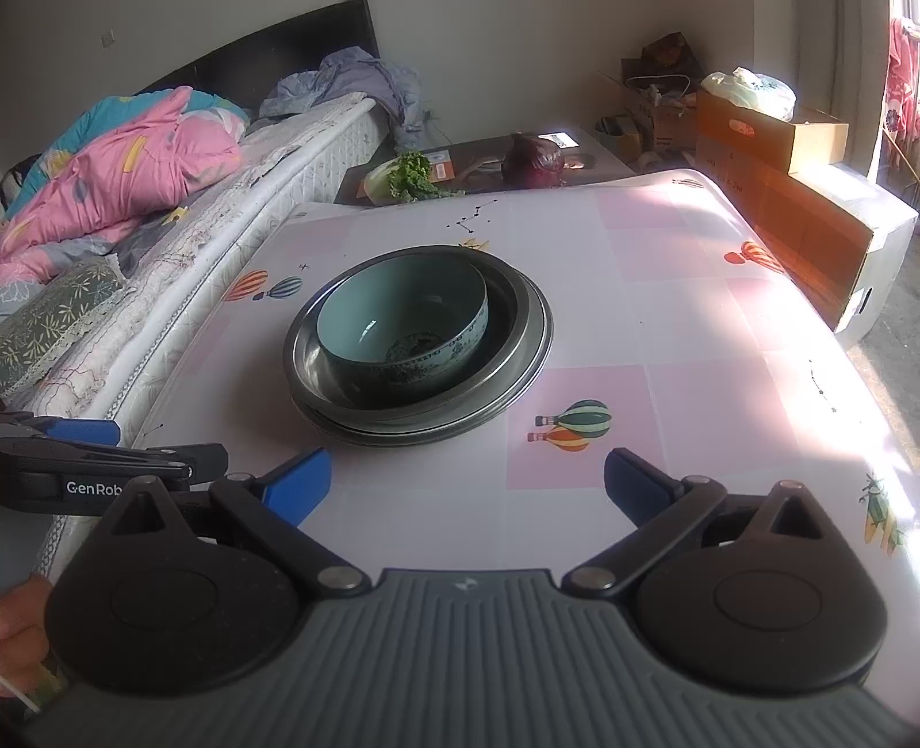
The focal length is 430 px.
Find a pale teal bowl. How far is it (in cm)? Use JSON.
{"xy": [397, 334], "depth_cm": 32.3}
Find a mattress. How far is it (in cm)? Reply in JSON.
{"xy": [113, 372], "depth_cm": 36.9}
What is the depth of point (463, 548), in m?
0.222
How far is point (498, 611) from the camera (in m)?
0.050
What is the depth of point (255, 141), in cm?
100.2
